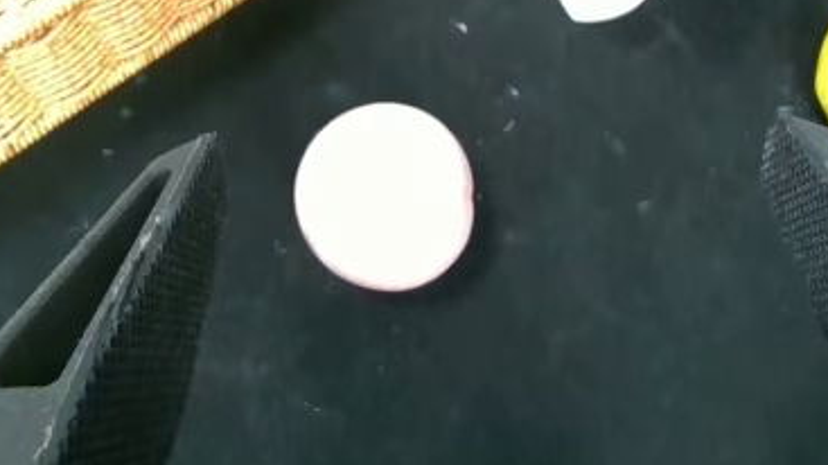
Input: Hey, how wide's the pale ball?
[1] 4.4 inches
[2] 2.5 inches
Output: 2
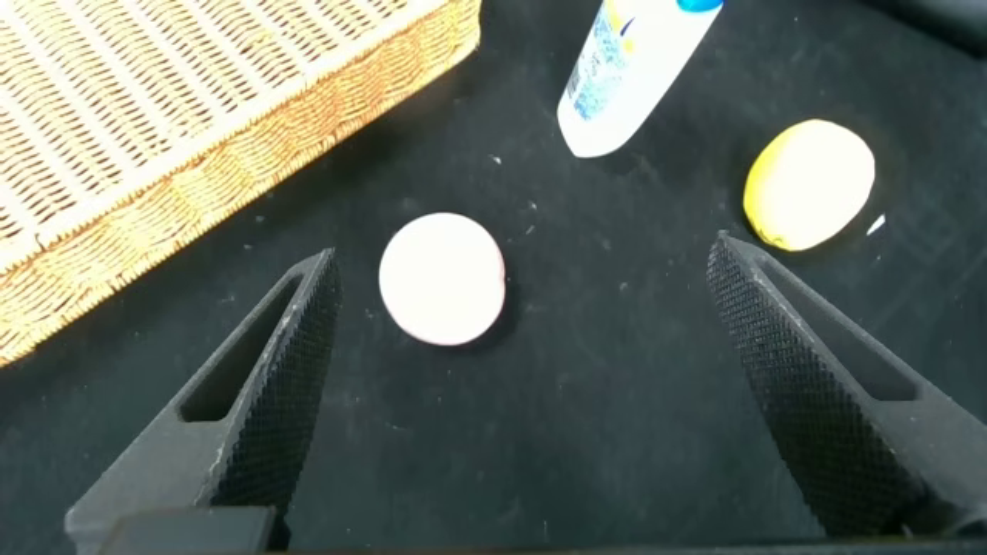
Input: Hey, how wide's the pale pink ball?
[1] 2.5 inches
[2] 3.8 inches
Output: 1
